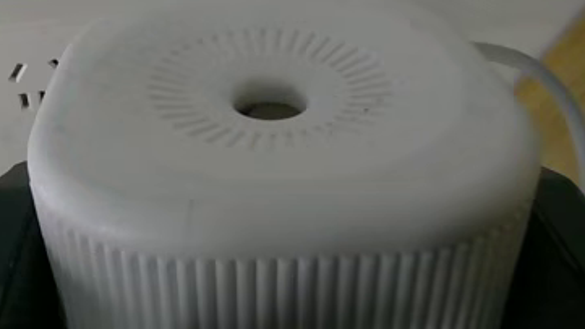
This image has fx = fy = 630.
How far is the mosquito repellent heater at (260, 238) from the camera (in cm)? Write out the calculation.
Actual span ~ 5.1 cm
Edge pixels: (47, 246), (523, 229)
Apparent span = sqrt((523 - 47)**2 + (246 - 229)**2) = 476 px
Distance = focal length * actual span / apparent span = 630 * 5.1 / 476 = 6.8 cm
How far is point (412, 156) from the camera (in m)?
0.065
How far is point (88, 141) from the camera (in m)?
0.069
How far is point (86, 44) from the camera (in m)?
0.089
